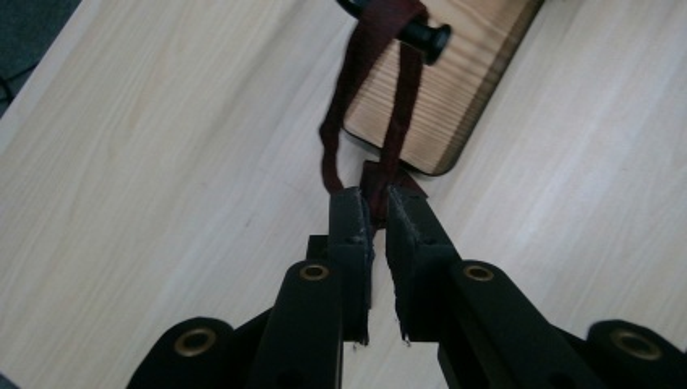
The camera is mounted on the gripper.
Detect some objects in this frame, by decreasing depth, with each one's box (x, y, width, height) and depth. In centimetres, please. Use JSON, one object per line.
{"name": "wooden board", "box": [0, 0, 687, 389], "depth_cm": 31.2}
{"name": "wooden board", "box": [345, 0, 198, 175], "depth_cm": 29.0}
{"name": "black rod", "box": [337, 0, 115, 65], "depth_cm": 11.0}

